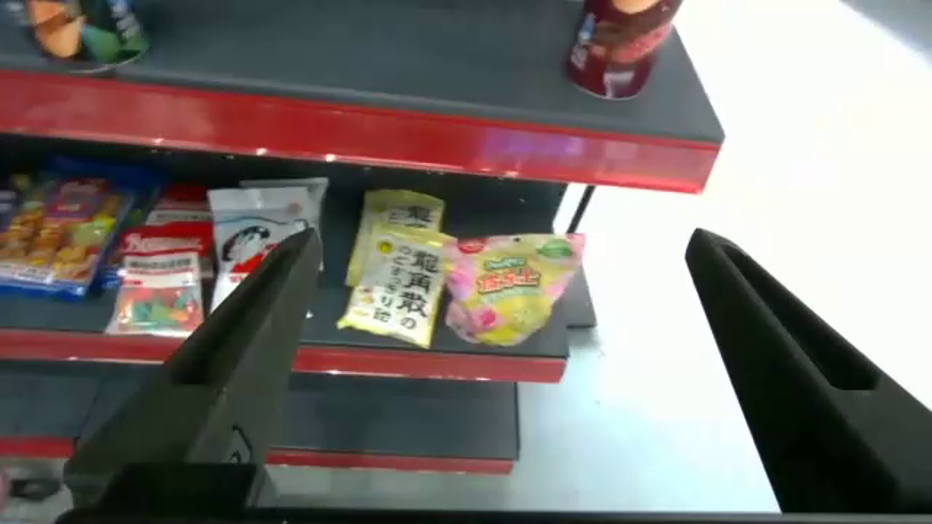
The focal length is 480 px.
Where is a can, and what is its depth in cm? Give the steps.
Location: (626, 26)
Opposite edges: (579, 31), (655, 52)
Size in the image = √((655 − 579)² + (52 − 31)²) = 79 px
Real size ≈ 5.5 cm
Distance = focal length × real size / size in the image = 480 × 5.5 / 79 = 33.4 cm
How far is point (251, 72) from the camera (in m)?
0.331
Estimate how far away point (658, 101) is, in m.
0.369
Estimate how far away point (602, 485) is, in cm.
110.6
